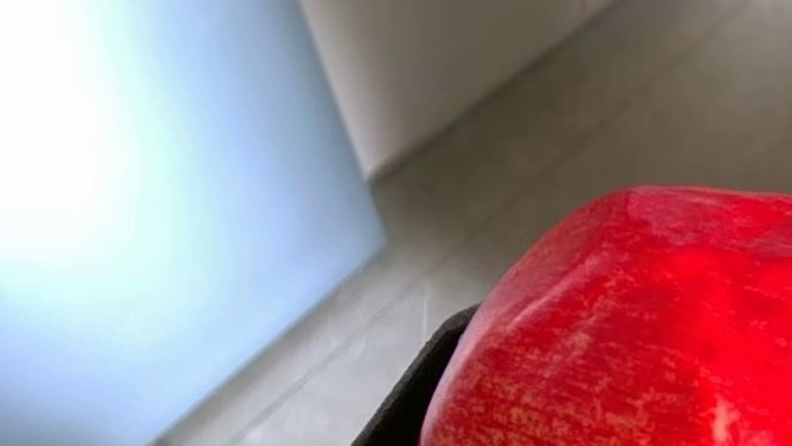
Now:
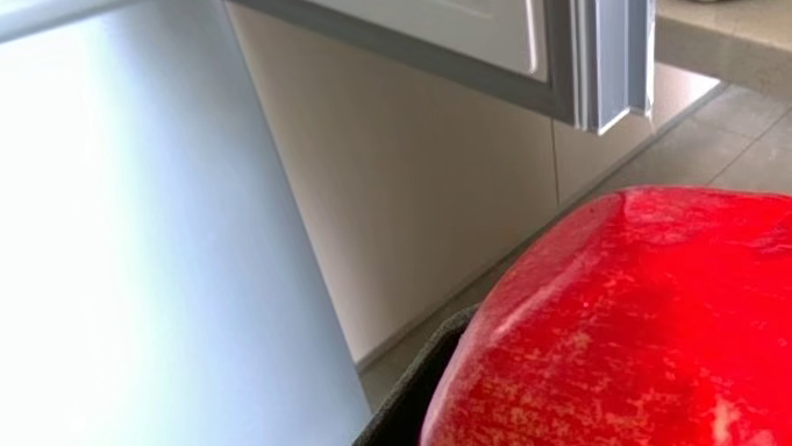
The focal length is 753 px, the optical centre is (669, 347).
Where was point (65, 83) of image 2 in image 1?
out of view
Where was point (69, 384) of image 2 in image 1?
[66, 183]
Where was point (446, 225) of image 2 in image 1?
[460, 30]
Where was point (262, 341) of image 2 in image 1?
[266, 148]
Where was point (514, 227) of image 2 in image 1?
[535, 37]
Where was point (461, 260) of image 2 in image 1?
[477, 70]
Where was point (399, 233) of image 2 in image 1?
[410, 36]
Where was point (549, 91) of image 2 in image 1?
out of view
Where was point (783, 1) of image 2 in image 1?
out of view
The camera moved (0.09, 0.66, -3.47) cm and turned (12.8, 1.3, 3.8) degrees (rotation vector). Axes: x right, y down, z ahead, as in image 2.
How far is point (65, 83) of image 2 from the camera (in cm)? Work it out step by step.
Same point in image 1: out of view, so can't triangulate
Depth by eye ≈ 72.4 cm
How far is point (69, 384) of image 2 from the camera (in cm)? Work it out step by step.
Same point in image 1: (66, 183)
Lens distortion: small
Corrected for the turn = (66, 183) rotated by (-12.8, -1.3, -3.8) degrees = (44, 393)
Parallax in x = 44 - 69 = -25 px
Pixels from centre = 44 - 669 = -625 px
Depth = (focal length · move right - pixels from centre · move ahead) / parallax = (753 · 0.09 - (-625) · (-3.47)) / (-25) = (67.77 - 2168.75) / (-25) = -2100.98 / (-25) = 84.0 cm
